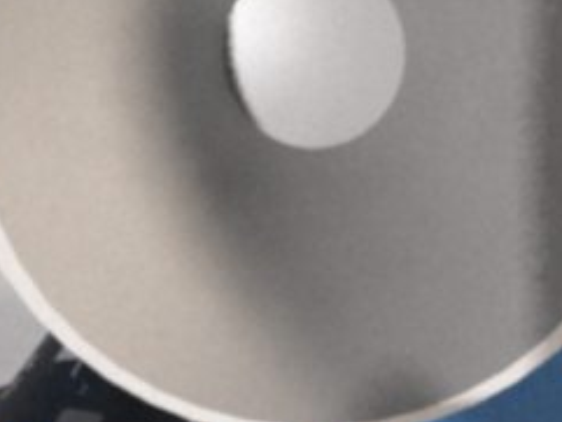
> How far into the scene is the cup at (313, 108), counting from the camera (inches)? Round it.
Somewhere near 7 in.
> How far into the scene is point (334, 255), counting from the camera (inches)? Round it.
Somewhere near 5 in.
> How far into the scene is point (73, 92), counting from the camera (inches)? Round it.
Somewhere near 3 in.
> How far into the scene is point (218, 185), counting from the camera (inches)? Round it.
Somewhere near 5 in.
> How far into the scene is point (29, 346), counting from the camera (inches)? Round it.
Somewhere near 9 in.
